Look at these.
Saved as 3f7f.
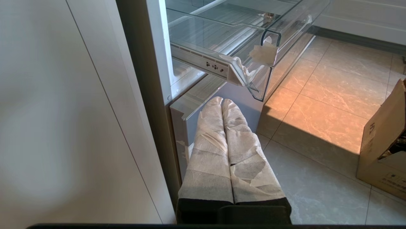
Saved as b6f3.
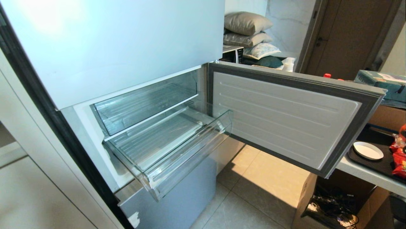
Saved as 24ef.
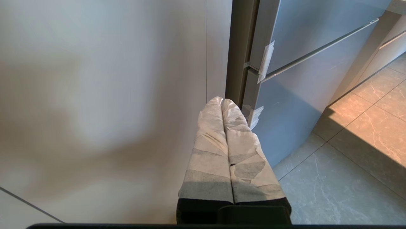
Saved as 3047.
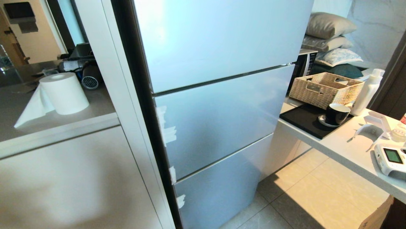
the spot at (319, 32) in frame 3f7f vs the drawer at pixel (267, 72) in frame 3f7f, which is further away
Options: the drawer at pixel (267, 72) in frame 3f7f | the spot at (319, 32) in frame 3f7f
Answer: the spot at (319, 32) in frame 3f7f
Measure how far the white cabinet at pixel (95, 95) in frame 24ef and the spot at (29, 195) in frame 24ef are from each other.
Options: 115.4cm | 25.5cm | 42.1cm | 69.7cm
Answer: 25.5cm
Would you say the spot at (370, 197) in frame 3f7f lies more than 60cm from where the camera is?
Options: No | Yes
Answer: Yes
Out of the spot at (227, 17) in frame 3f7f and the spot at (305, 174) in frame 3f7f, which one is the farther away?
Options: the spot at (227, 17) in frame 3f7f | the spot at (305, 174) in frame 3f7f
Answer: the spot at (305, 174) in frame 3f7f
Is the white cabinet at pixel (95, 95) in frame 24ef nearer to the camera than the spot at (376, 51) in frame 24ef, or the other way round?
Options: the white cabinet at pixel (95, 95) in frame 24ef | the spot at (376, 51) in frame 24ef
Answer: the white cabinet at pixel (95, 95) in frame 24ef
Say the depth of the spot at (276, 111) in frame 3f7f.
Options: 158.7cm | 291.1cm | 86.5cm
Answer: 158.7cm
